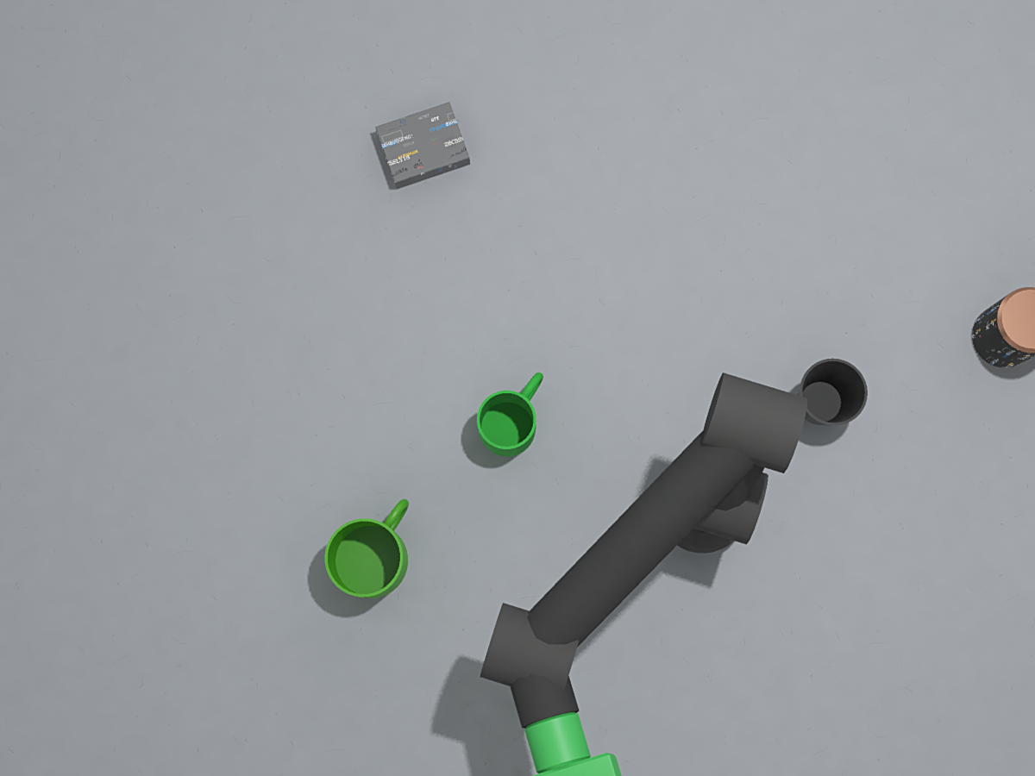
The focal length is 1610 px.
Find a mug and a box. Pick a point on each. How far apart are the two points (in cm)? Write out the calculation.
Mug: pixel (509, 420), depth ≈ 186.3 cm
Box: pixel (423, 145), depth ≈ 188.7 cm
Offset across the image ≈ 33.7 cm
Depth offset = 188.7 − 186.3 = 2.4 cm
Straight-line distance = √(offset across the image² + depth offset²) = √(33.7² + 2.4²) = 33.8 cm
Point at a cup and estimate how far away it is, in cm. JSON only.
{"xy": [833, 392], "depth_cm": 186.6}
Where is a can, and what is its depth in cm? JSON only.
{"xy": [1006, 329], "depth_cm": 176.9}
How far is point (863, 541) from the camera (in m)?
1.844
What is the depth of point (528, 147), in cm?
191.6
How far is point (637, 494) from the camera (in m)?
1.853
